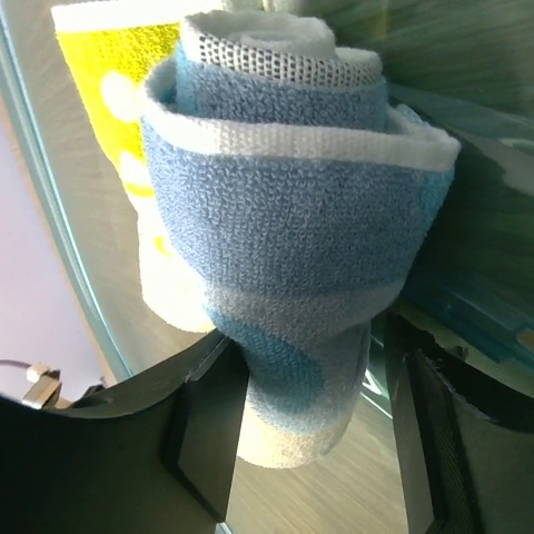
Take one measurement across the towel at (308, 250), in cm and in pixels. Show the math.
Real size ≈ 6.5 cm
Endpoints: (152, 184), (400, 290)
Apparent size = √((400 - 152)² + (290 - 184)²) = 270 px
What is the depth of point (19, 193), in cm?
89.3
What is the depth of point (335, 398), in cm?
13.5
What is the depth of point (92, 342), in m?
1.008
